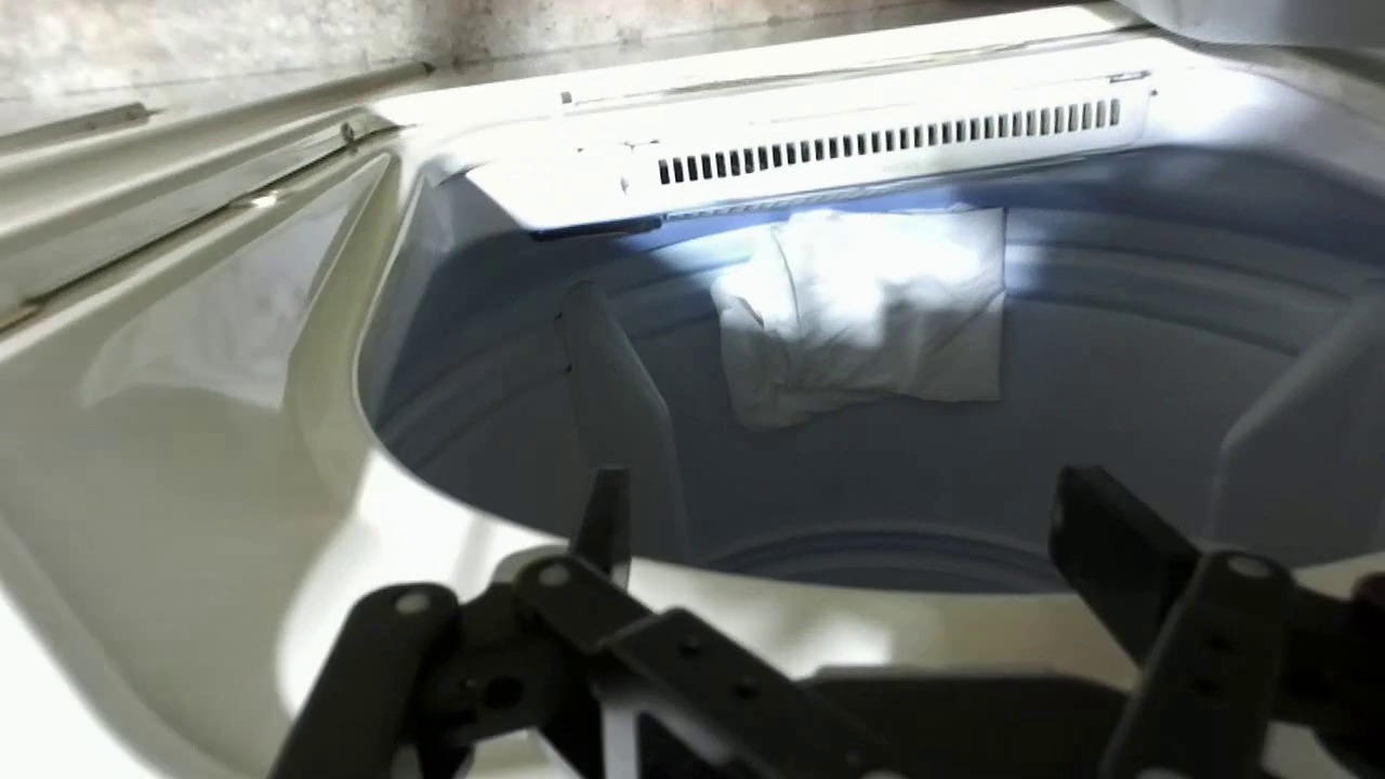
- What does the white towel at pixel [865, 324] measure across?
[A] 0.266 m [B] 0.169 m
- A
